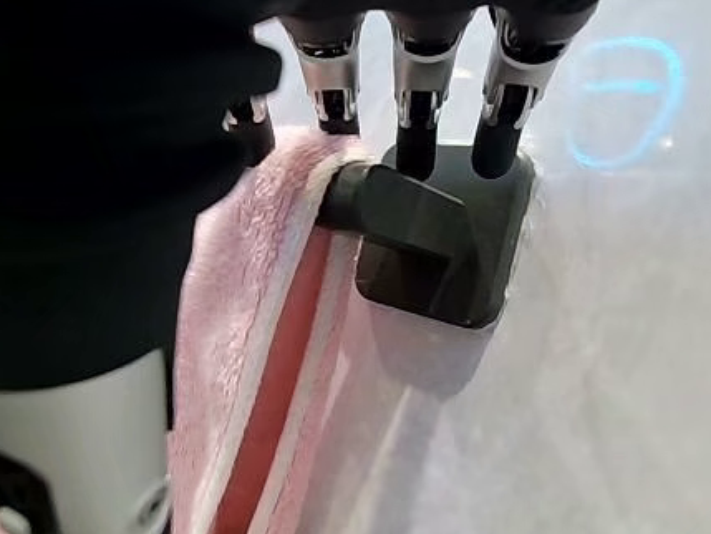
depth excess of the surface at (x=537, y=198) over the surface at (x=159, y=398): 12.3 cm
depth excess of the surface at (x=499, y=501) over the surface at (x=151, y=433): 10.9 cm
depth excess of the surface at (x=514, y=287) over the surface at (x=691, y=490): 4.7 cm
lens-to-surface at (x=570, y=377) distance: 17.5 cm
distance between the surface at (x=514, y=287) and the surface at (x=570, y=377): 3.8 cm
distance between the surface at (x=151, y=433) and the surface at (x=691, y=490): 15.3 cm
